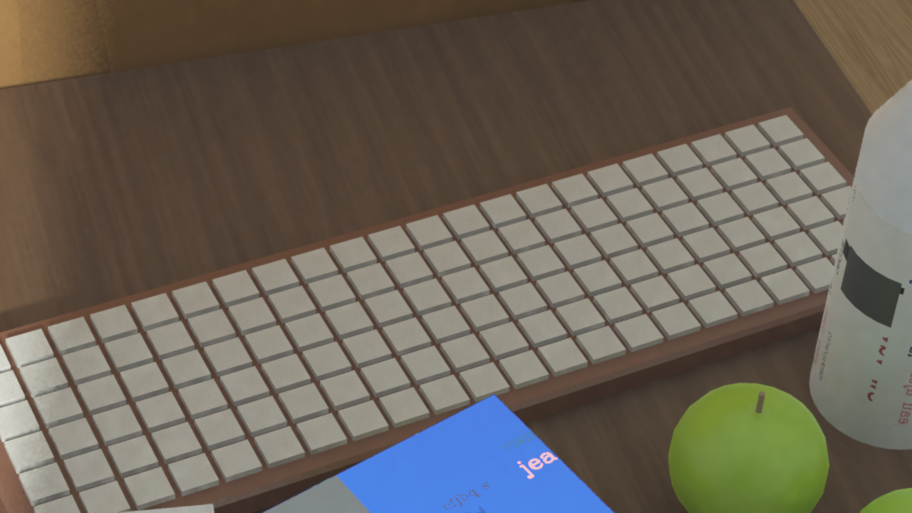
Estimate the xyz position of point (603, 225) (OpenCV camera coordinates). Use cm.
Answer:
(6.8, -1.4, 106.1)

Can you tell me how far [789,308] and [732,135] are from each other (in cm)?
11.8

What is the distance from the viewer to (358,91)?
45.25 inches

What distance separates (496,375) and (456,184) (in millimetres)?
145

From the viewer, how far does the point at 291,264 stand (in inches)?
40.70

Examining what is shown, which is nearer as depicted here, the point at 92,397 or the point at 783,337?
the point at 92,397

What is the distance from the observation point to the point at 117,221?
3.509 feet

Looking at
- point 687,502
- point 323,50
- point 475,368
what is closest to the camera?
point 687,502

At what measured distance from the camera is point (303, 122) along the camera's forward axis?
1.129 meters

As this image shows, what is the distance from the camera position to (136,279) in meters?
1.042

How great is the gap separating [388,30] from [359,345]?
0.252 meters

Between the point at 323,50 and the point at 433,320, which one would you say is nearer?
the point at 433,320

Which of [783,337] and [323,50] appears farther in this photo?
[323,50]

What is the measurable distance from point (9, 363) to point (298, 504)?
42.9cm

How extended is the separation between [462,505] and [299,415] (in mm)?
387

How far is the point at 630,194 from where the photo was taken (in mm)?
1077

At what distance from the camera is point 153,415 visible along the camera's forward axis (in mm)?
958

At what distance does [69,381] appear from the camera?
0.974 meters

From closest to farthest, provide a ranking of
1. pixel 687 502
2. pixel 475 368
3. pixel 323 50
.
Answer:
pixel 687 502, pixel 475 368, pixel 323 50

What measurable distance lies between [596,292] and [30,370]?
0.826 feet

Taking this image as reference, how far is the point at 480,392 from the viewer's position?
38.49 inches

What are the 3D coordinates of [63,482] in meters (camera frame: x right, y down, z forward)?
(-0.159, 0.091, 0.928)

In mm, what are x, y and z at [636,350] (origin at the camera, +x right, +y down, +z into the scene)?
(79, 41, 1005)
